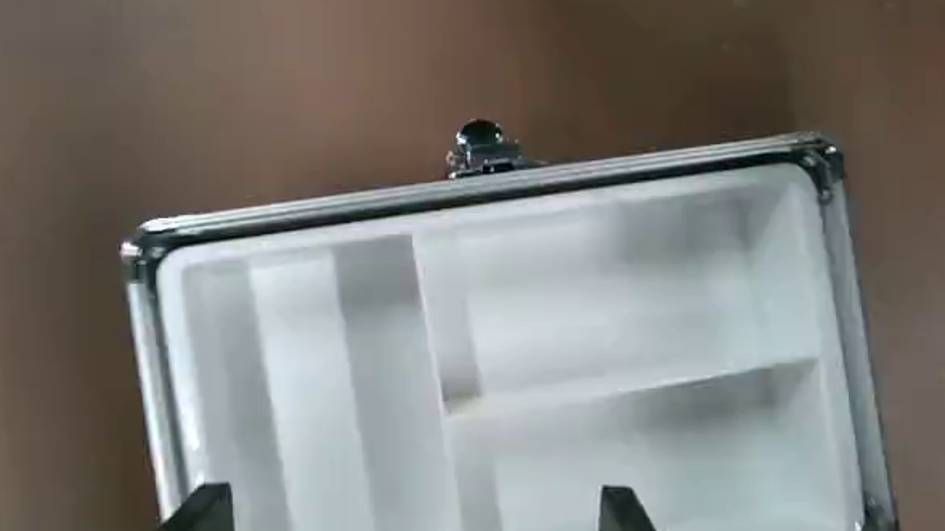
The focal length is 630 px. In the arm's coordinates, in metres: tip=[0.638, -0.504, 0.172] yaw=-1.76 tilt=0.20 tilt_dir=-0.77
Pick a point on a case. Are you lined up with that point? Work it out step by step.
Case: pixel (416, 374)
Spot straight below the gripper: (412, 435)
Error right in the image ≈ 0.002 m
Error up in the image ≈ 0.023 m
Image right, in the arm's axes = (cos(yaw), sin(yaw)) = (cos(-1.76), sin(-1.76)) = (-0.188, -0.982)
Image up, in the arm's axes = (-sin(yaw), cos(yaw)) = (0.982, -0.188)
Move = error right × image right + error up × image up = 0.002 × (-0.188, -0.982) + 0.023 × (0.982, -0.188) = (0.022, -0.006) m
New position = tip + move = (0.638, -0.504) + (0.022, -0.006) = (0.660, -0.510) m
Length of the move = √(0.022² + (-0.006)²) = 0.023 m
Lined up (within 0.02 m)? 0.023 ≥ 0.02, so no
